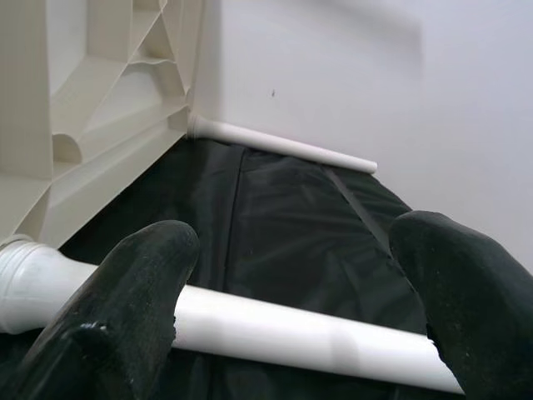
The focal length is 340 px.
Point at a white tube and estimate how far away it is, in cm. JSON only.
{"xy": [201, 128], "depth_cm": 60.5}
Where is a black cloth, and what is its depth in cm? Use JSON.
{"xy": [284, 241], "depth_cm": 32.9}
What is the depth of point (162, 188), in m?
0.360
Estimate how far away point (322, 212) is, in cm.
41.0
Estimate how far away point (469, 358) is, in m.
0.068
